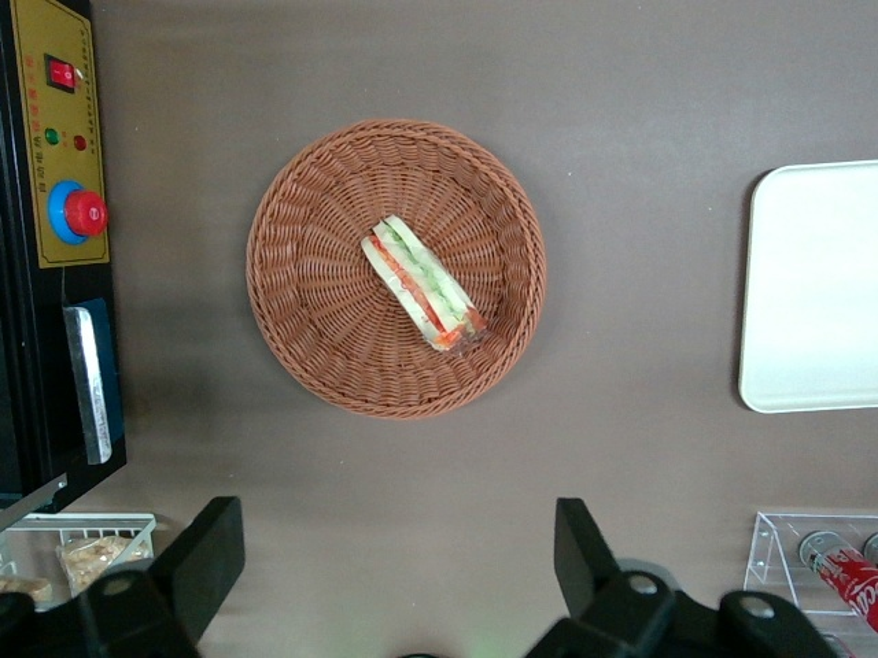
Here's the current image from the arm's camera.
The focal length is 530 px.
Prompt: What is the Euclidean distance from the gripper fingertips to the round reddish-brown basket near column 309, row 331 in metres? Return JSON.
Response: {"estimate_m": 0.43}

Prompt: What's the spacing between the jaw tips and the sandwich in metres? Return JSON.
Response: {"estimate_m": 0.33}

